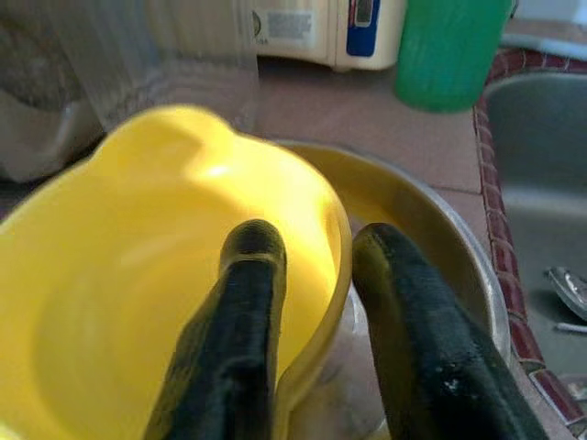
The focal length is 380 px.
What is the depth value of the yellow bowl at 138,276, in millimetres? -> 149 mm.
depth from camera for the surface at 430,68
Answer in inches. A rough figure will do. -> 9 in.
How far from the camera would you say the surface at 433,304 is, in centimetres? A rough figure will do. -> 6 cm.
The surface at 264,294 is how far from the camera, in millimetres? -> 68 mm.
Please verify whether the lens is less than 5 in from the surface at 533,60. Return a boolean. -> False
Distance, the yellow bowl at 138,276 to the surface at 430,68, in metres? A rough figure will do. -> 0.21 m.
